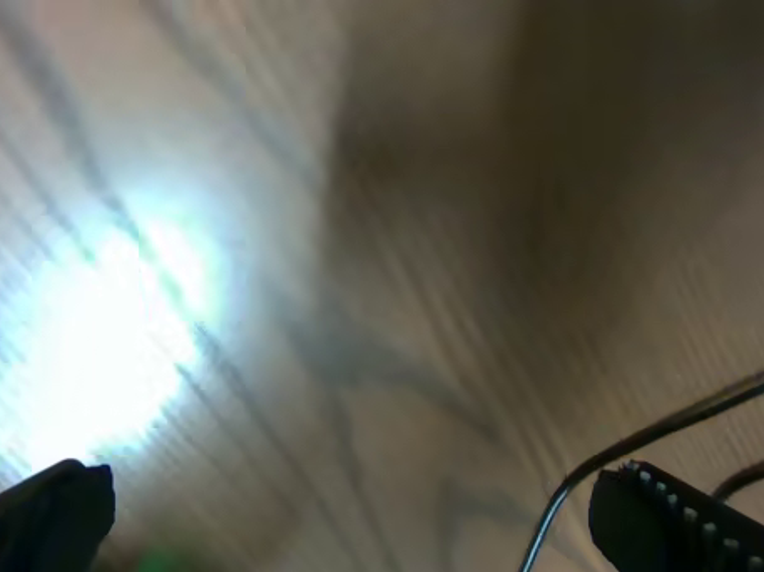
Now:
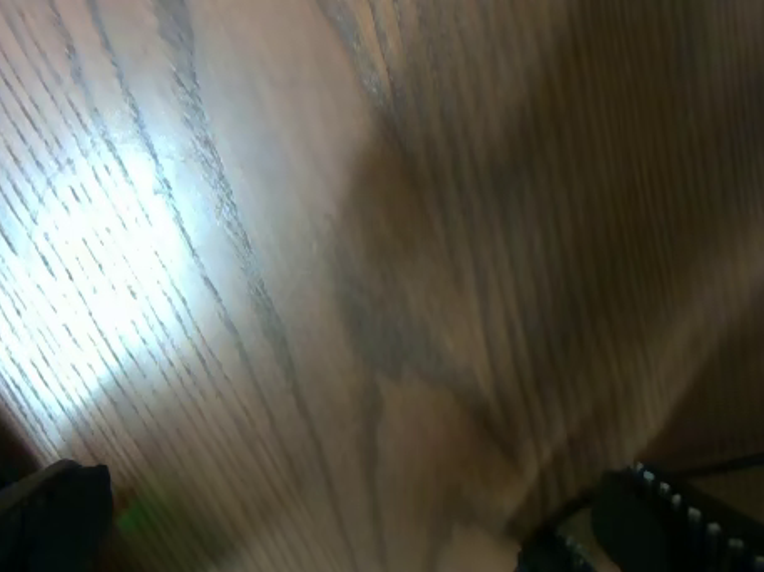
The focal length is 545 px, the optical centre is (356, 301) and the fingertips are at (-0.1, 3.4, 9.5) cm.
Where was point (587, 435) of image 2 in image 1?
[566, 400]
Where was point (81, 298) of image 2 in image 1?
[40, 377]
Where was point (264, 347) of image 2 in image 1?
[220, 384]
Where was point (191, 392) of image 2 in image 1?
[161, 442]
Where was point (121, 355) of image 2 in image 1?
[87, 421]
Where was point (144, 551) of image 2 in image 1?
out of view
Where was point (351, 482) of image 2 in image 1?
[342, 498]
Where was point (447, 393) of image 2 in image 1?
[409, 390]
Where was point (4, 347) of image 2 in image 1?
out of view
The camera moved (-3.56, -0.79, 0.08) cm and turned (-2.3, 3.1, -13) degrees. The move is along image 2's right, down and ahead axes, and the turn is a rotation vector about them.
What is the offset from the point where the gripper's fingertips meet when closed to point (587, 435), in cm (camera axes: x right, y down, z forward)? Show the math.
Match in image 1: (566, 400)
Lens distortion: small
With the camera's turn undone = (566, 400) rotated by (2.3, -3.1, 13) degrees = (507, 416)
Disparity in x = 507 − 587 = -80 px
Pixels from centre = 507 − 356 = 151 px
Depth = (focal length × move right − pixels from centre × move ahead) ÷ disparity = (545 × (-3.56) − 151 × 0.08) ÷ (-80) = (-1940.2 − 12.08) ÷ (-80) = -1952.28 ÷ (-80) = 24.4 cm
Right of the camera = (x − centre x) × depth ÷ focal length = (587 − 356) × 24.4 ÷ 545 = 10.3 cm
Down from the camera = (y − centre y) × depth ÷ focal length = (435 − 301) × 24.4 ÷ 545 = 6.0 cm
Offset = (right, down, depth) − fingertips = (10.3, 6.0, 24.4) − (-0.1, 3.4, 9.5) = (10.4, 2.6, 14.9) cm
If I closed now, would that point be between the fingertips? no
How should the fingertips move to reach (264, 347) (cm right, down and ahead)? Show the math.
Match in image 1: (220, 384)
Lens distortion: small
With the camera's turn undone = (220, 384) rotated by (2.3, -3.1, 13) degrees = (176, 327)
Disparity in x = 176 − 264 = -88 px
Pixels from centre = 176 − 356 = -180 px
Depth = (focal length × move right − pixels from centre × move ahead) ÷ disparity = (545 × (-3.56) − (-180) × 0.08) ÷ (-88) = (-1940.2 − (-14.4)) ÷ (-88) = -1925.8 ÷ (-88) = 21.9 cm
Right of the camera = (x − centre x) × depth ÷ focal length = (264 − 356) × 21.9 ÷ 545 = -3.7 cm
Down from the camera = (y − centre y) × depth ÷ focal length = (347 − 301) × 21.9 ÷ 545 = 1.8 cm
Offset = (right, down, depth) − fingertips = (-3.7, 1.8, 21.9) − (-0.1, 3.4, 9.5) = (-3.6, -1.6, 12.4) cm
If I closed now, would that point be between the fingertips? no
